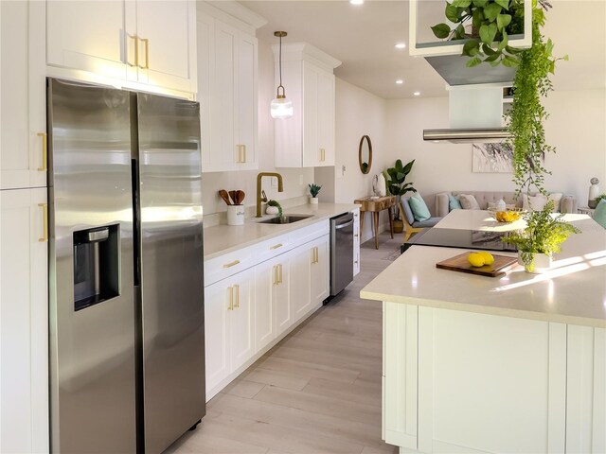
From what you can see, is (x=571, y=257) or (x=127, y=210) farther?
(x=571, y=257)

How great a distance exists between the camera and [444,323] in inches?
86.3

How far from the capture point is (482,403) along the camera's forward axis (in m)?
2.14

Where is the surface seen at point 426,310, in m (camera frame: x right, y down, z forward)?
(0.54, 0.37, 2.22)

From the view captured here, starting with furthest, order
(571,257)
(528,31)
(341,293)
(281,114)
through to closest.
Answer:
(341,293) > (281,114) > (571,257) > (528,31)

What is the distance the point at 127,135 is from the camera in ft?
6.80

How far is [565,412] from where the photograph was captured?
6.59ft

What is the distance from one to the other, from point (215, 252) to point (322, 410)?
1.09m

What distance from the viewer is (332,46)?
16.3 feet

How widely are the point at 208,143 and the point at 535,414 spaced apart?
95.9 inches

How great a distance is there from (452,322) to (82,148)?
64.5 inches

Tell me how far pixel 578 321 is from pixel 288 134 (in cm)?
360

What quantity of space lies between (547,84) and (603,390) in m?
1.27

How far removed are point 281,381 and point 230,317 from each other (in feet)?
1.86

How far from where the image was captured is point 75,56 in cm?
188

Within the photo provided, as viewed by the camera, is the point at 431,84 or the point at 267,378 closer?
the point at 267,378

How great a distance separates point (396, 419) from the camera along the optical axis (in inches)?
90.7

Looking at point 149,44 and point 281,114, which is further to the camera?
point 281,114

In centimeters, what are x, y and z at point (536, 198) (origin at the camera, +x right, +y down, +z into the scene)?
(385, -48, 837)

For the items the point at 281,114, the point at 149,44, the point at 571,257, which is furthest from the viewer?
the point at 281,114

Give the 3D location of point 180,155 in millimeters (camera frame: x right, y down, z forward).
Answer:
(-583, -340, 2410)

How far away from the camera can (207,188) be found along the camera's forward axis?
3.96 metres

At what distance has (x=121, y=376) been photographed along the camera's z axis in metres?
2.11
